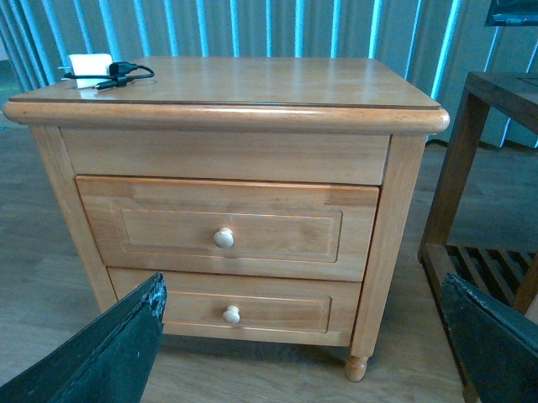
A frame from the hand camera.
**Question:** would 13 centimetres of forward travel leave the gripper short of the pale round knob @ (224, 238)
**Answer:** yep

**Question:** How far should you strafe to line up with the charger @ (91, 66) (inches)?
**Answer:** left 8.8

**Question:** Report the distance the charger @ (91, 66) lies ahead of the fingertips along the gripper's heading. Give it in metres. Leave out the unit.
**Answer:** 0.353

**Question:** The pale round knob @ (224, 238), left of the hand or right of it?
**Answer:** left

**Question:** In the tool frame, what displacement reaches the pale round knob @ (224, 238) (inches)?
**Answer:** left 2.6, down 7.0 and forward 10.6

